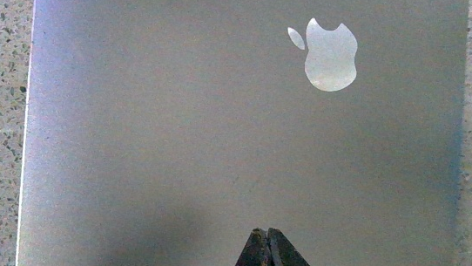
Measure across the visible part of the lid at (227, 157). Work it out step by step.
Real size ≈ 23.3 cm
Edge pixels: (24, 157), (457, 157)
Size in the image = 457 - 24 = 433 px
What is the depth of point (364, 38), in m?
0.187
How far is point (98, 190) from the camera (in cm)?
14.8
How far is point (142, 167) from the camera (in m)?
0.149
